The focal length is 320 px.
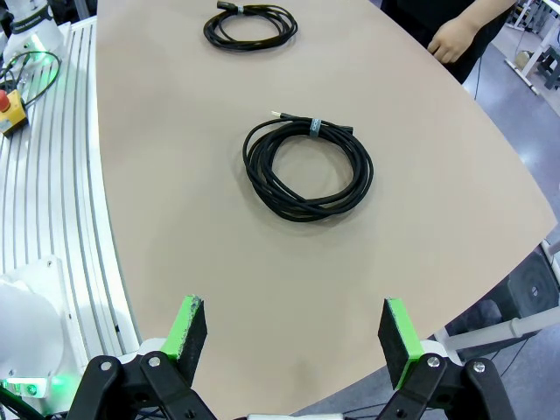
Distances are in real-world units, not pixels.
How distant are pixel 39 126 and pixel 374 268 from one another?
0.72 metres

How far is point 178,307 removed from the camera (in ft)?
0.92

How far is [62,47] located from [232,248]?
856 mm

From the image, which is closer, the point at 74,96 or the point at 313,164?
the point at 313,164

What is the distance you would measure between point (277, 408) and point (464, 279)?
247mm

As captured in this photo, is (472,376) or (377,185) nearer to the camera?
(472,376)

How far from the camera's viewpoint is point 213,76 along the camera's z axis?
0.42 m

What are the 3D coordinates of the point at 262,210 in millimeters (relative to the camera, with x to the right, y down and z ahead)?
(-20, -7, 332)

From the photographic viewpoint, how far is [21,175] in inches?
18.98

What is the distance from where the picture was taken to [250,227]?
0.32 m

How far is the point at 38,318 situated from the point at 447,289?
1.748 feet

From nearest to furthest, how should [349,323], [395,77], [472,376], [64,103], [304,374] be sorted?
[472,376] → [304,374] → [349,323] → [395,77] → [64,103]

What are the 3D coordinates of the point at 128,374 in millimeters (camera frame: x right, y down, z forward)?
(-49, 50, 83)

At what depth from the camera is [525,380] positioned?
104.6 cm

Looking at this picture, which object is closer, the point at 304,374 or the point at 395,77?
the point at 304,374

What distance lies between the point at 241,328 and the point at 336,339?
9.0 centimetres

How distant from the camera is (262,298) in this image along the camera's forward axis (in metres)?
0.29

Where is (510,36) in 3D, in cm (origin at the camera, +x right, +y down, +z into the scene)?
(282.6, -222.2, 265.9)

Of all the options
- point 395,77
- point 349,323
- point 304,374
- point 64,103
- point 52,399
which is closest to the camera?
point 304,374

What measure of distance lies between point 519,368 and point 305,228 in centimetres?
152.5

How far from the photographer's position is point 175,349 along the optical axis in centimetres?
9.3

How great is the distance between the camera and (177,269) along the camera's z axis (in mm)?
296

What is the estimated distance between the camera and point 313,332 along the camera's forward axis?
0.28 m
